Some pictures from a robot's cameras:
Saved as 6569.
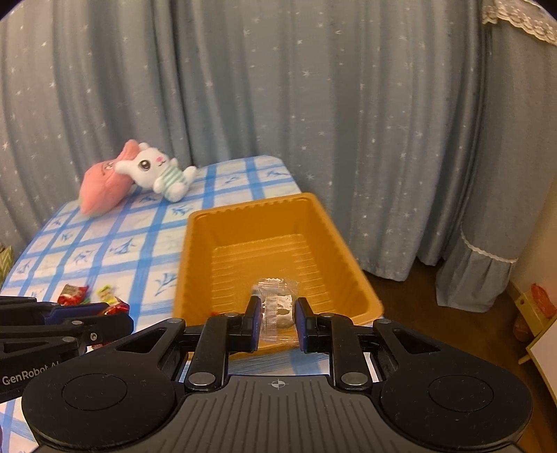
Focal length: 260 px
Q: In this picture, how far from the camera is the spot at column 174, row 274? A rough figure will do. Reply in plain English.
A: The camera depth at the spot at column 174, row 274 is 402 mm.
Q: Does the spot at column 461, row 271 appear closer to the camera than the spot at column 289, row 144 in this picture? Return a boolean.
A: False
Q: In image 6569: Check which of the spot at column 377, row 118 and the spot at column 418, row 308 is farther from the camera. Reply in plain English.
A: Measured from the camera, the farther of the spot at column 377, row 118 and the spot at column 418, row 308 is the spot at column 418, row 308.
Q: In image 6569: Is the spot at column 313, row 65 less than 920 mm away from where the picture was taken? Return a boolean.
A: True
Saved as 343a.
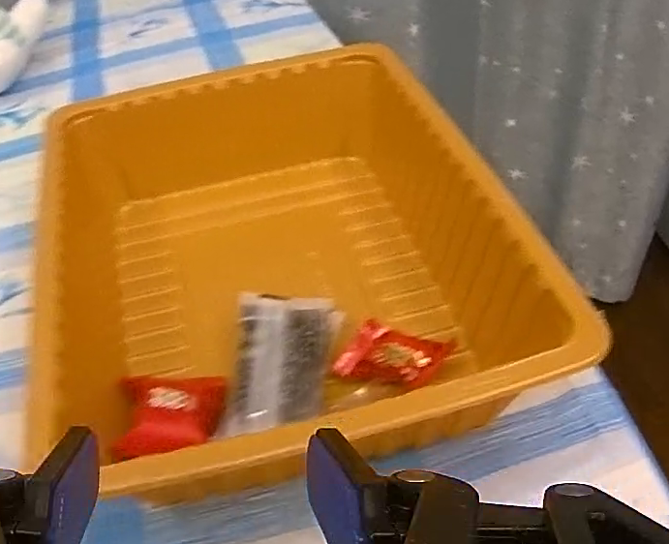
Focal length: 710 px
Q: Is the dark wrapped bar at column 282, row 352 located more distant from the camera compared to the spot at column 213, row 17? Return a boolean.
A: False
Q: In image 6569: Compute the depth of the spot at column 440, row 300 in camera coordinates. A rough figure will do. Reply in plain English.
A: Along the camera's viewing axis, the spot at column 440, row 300 is 1156 mm out.
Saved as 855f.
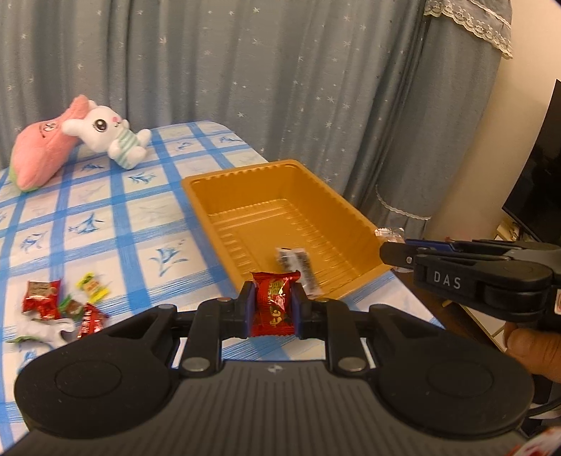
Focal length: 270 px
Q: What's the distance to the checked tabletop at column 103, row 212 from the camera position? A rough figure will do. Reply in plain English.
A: The estimated depth of the checked tabletop at column 103, row 212 from the camera is 381 mm.
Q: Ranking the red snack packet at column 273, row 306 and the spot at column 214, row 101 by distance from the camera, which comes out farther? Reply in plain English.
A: Seen from the camera, of the red snack packet at column 273, row 306 and the spot at column 214, row 101 the further one is the spot at column 214, row 101.
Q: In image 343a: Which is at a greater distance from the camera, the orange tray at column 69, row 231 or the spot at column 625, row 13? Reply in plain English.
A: Checking the orange tray at column 69, row 231 against the spot at column 625, row 13, the farther from the camera turns out to be the spot at column 625, row 13.
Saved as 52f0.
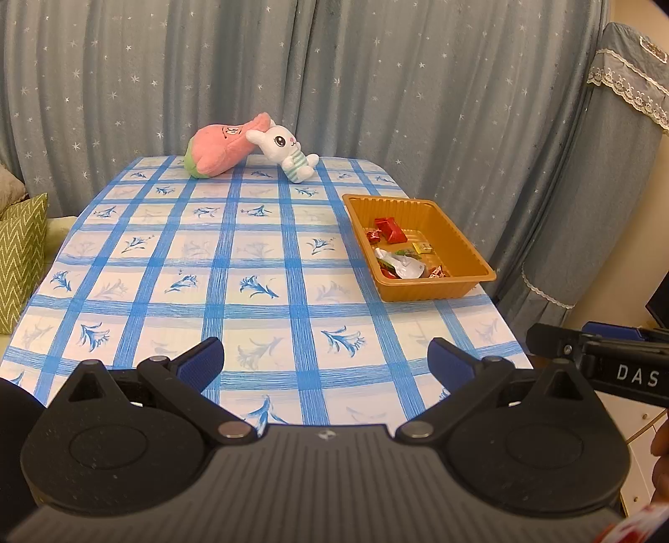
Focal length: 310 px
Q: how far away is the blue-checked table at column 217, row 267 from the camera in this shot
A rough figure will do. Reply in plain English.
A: From the lens, the blue-checked table at column 217, row 267 is about 490 mm away.
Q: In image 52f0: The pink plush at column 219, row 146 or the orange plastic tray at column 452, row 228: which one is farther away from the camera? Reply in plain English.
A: Of the two, the pink plush at column 219, row 146 and the orange plastic tray at column 452, row 228, the farther is the pink plush.
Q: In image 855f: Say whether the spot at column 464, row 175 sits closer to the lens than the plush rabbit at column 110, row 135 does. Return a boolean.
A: False
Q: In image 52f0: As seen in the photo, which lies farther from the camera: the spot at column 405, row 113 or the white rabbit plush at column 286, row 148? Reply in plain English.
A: Of the spot at column 405, row 113 and the white rabbit plush at column 286, row 148, the one sitting further away is the spot at column 405, row 113.
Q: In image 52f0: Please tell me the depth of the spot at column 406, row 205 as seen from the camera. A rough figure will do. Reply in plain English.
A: The z-distance from the camera to the spot at column 406, row 205 is 642 mm.
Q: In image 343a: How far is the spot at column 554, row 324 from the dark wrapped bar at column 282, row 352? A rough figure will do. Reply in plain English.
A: The Euclidean distance from the spot at column 554, row 324 to the dark wrapped bar at column 282, row 352 measures 116 mm.
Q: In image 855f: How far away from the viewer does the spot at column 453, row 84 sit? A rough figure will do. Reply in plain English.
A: The camera sees the spot at column 453, row 84 at a depth of 825 mm.
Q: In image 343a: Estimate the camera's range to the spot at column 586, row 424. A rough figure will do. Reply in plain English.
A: The estimated depth of the spot at column 586, row 424 from the camera is 303 mm.
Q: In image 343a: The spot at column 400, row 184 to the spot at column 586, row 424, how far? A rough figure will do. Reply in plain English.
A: From the spot at column 400, row 184 to the spot at column 586, row 424 it is 173 mm.
